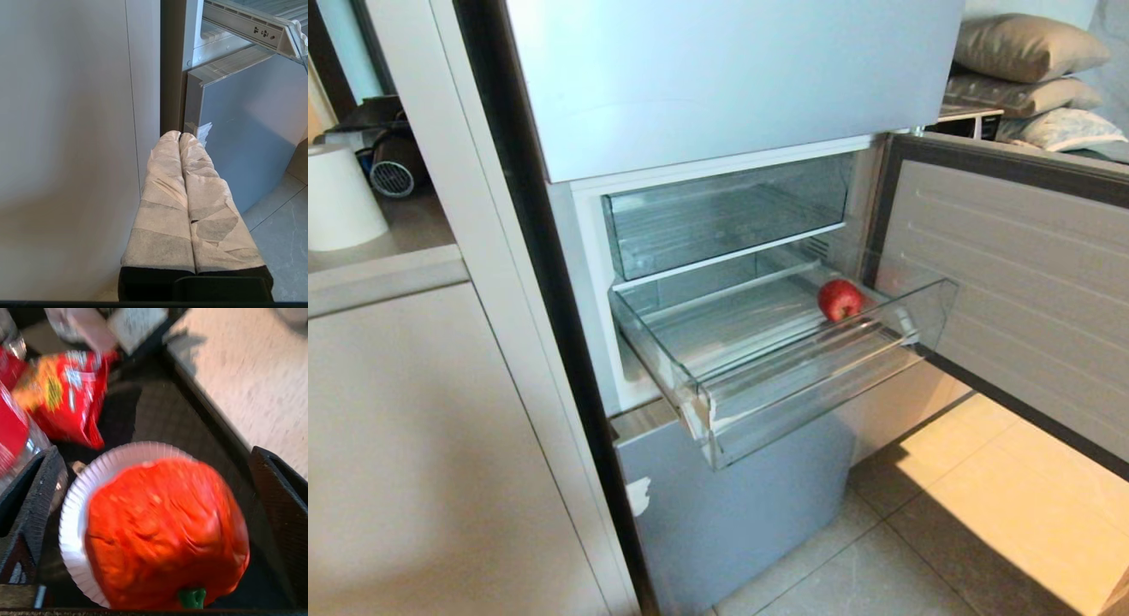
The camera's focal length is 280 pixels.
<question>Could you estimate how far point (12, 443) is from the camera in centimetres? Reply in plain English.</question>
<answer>14.5 cm or so.</answer>
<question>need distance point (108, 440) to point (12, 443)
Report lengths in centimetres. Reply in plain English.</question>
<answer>Looks like 9.5 cm.</answer>
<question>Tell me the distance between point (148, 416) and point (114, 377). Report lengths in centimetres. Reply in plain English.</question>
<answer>I get 5.8 cm.</answer>
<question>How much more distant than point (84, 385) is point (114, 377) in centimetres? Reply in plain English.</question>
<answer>Point (114, 377) sits 5.6 cm further back.</answer>
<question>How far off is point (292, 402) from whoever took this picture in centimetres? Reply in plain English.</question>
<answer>Maybe 22.0 cm.</answer>
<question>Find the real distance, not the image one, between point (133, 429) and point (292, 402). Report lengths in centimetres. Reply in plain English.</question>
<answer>It comes to 12.5 cm.</answer>
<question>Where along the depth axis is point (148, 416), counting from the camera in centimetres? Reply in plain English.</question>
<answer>Approximately 24.0 cm.</answer>
